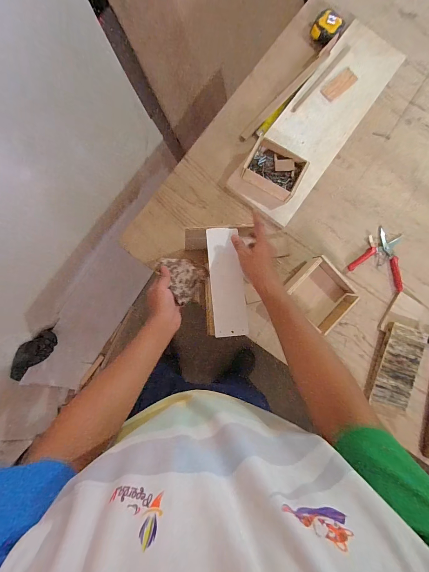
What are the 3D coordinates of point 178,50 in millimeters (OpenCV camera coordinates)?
(-148, -979, 1149)

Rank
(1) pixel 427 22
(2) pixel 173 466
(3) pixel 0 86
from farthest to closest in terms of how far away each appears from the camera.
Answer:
1. (1) pixel 427 22
2. (3) pixel 0 86
3. (2) pixel 173 466

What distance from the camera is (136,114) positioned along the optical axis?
3.437ft

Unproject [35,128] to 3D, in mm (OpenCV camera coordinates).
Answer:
(-553, -487, 853)

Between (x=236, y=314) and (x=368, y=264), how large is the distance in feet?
1.448

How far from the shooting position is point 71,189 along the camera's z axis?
100.0 centimetres

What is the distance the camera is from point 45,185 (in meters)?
0.943

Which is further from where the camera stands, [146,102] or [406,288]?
[146,102]

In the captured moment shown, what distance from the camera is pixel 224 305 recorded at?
549mm

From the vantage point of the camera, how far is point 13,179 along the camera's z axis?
34.18 inches

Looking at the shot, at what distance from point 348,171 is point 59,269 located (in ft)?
3.431

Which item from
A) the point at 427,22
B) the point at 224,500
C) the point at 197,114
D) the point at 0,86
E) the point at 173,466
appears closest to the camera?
the point at 224,500

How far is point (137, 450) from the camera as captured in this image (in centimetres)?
28.8

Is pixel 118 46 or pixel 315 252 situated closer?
pixel 315 252

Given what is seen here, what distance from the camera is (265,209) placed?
0.736m

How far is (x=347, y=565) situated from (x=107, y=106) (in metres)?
1.214

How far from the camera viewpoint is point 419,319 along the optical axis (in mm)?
750

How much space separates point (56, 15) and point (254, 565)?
46.00 inches

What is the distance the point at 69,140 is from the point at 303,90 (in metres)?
0.757

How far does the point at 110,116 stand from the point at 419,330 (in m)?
1.187

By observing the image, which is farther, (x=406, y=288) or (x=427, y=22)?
(x=427, y=22)

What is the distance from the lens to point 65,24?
77.2 cm

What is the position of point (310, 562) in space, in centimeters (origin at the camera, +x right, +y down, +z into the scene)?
(6.4, 18.6, 18.6)
